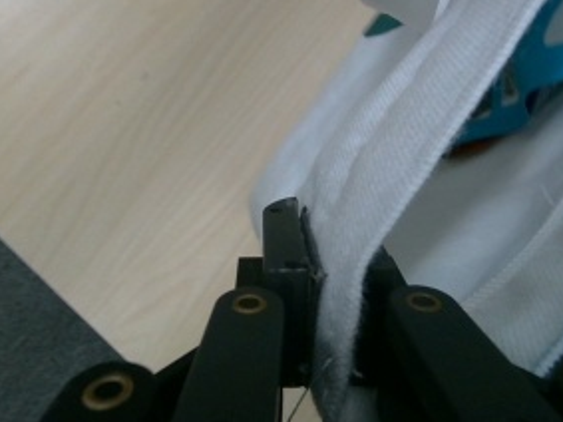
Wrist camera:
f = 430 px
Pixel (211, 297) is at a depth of 351mm.
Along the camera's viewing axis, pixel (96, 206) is 366mm out.
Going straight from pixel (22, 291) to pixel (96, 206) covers 922mm.
